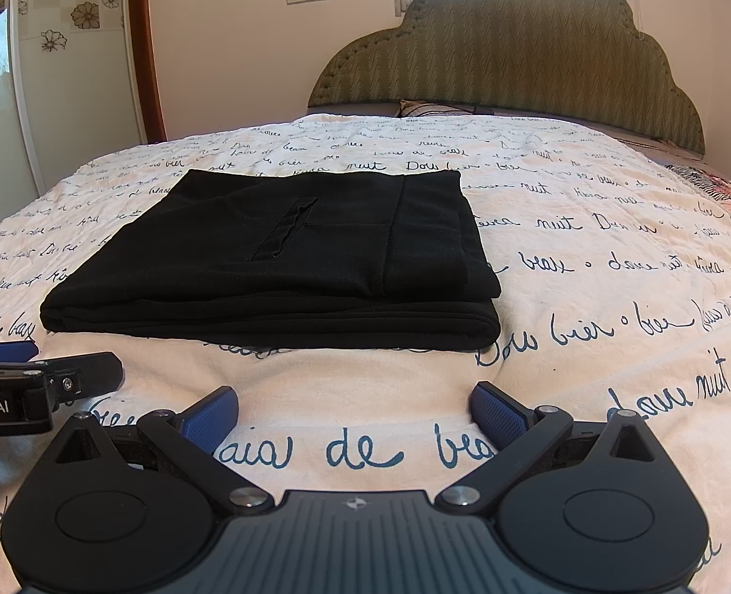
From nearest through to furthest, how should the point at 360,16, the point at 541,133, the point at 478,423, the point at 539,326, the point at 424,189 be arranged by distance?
the point at 478,423, the point at 539,326, the point at 424,189, the point at 541,133, the point at 360,16

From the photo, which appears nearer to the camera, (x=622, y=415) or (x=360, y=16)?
(x=622, y=415)

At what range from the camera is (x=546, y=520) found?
4.6 centimetres

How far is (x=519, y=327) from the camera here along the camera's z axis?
0.173 metres

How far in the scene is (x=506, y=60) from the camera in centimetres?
120.9

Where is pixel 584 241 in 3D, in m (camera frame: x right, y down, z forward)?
(0.171, -0.045, 0.245)

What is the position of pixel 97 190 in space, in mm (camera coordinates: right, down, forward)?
(-495, -204, 513)

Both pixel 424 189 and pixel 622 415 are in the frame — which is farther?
pixel 424 189

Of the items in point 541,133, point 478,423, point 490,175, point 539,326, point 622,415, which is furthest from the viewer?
point 541,133

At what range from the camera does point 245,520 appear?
5.0 centimetres

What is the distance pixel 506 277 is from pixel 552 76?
157.2 centimetres

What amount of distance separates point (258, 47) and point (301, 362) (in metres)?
1.669

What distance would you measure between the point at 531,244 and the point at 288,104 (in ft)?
5.047

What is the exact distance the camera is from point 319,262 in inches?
7.49

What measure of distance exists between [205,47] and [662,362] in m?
1.875

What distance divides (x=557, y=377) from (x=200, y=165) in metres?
0.567

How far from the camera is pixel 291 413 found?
142mm

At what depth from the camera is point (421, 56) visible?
1248 mm

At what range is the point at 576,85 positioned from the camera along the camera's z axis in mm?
1215

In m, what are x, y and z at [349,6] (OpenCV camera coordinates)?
(-0.068, -1.241, 1.171)

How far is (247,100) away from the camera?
1.433m

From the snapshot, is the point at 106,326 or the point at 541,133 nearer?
the point at 106,326

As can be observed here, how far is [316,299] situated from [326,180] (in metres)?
0.146
